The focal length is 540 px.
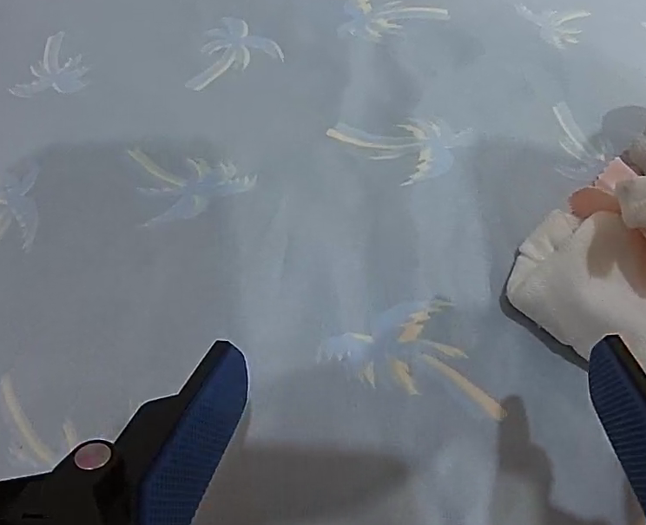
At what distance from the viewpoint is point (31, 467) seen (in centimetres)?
14.2

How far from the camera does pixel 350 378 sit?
16.0 centimetres

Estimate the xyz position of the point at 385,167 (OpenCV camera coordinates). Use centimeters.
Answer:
(2.3, -3.6, 19.8)

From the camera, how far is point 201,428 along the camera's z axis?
0.320 feet

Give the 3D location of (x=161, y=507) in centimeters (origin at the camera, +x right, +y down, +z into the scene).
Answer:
(-2.8, 4.0, 7.8)

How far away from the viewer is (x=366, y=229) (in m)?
0.184

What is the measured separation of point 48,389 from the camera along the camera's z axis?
15.4 centimetres

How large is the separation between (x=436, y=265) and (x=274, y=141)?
0.078 metres

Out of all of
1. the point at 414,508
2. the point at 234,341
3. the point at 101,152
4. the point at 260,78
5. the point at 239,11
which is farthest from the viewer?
the point at 239,11

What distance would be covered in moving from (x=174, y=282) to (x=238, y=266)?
0.88 inches

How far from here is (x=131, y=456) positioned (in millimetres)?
83

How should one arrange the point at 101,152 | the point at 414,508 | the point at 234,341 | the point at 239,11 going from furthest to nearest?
the point at 239,11
the point at 101,152
the point at 234,341
the point at 414,508

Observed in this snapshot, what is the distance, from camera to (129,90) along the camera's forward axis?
216 mm

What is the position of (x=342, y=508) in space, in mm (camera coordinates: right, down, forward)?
(3, 70, 141)

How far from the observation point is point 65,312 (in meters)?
0.167

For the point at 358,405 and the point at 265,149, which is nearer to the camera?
the point at 358,405

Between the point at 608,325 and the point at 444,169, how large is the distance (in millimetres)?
86

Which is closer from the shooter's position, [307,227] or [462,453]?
[462,453]

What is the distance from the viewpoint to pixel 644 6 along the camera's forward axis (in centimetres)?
27.1

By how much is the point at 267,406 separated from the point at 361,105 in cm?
12.6

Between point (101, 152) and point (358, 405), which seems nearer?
point (358, 405)

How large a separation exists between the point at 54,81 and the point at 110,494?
208mm

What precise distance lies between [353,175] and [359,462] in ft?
0.336
